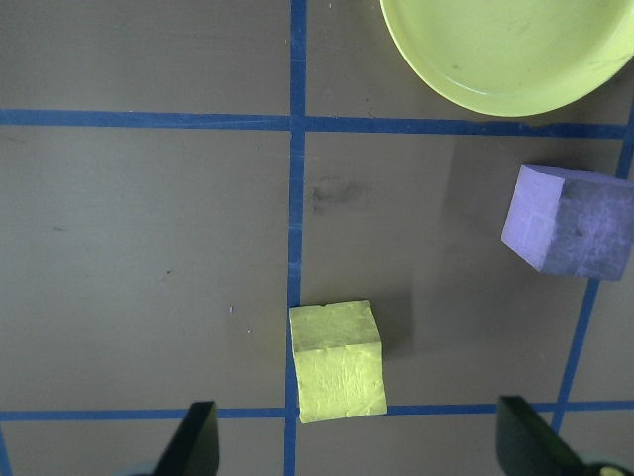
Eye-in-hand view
What is the true length of the yellow block at (337,362), not its size in pixels, in centimeters? Round it.
Answer: Maybe 8 cm.
What is the Euclidean distance between the yellow plate at (515,51) and the yellow block at (337,362), in centimeters? Round it.
Answer: Roughly 23 cm.
From this photo, how wide is the yellow block at (337,362), in centimeters? Round it.
Answer: It's about 6 cm across.
How far is the yellow block at (337,362) from where the picture was taken, in centimeters? Round it.
Answer: Approximately 30 cm.
